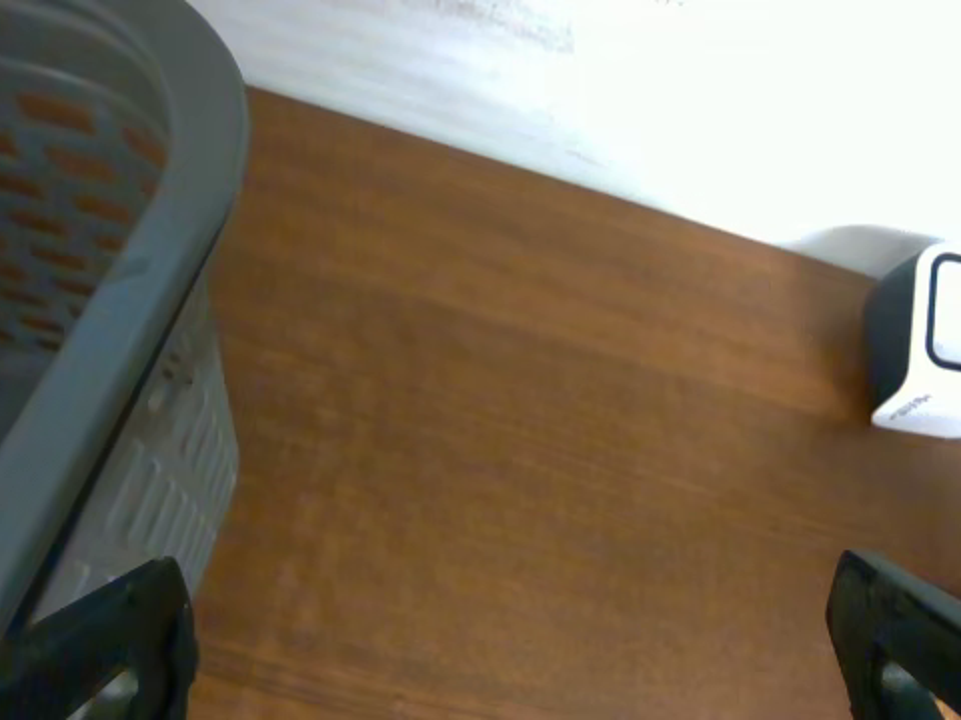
Where does the grey perforated basket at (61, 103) sit, left or right, with respect to the gripper?
Left.
How far must the jaws travel forward to reach the level of the grey perforated basket, in meters?
0.163 m.
up/down in my cam frame to face the grey perforated basket
Up.
